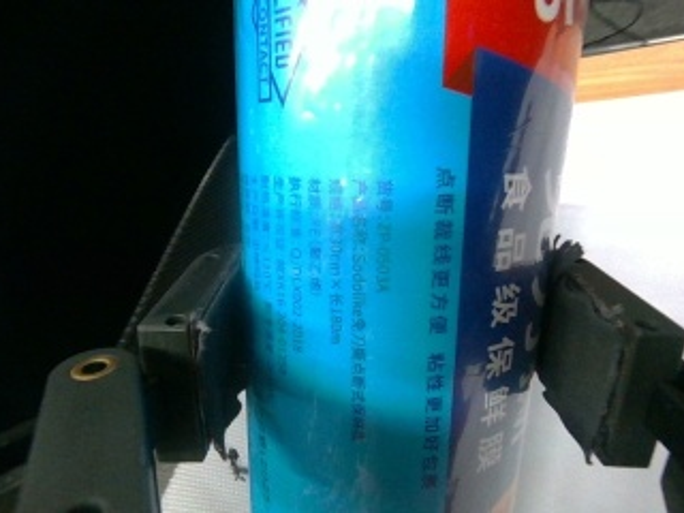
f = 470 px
Q1. Estimate the distance from the camera to pixel 554,366. A rough figure will do.
A1. 3 in

Q2. How far would I have to move to get from pixel 593,120 to pixel 345,385 in a straight line? A rough figure will do.
A2. 14 in

Q3. Estimate the distance from the camera to pixel 234,315. A rough figure will do.
A3. 3 in

Q4. If you measured from the camera, would pixel 593,120 or pixel 287,479 be closer?
A4. pixel 287,479

Q5. Does pixel 674,101 lie farther from the camera than pixel 535,169? (Y/N)
A5. Y

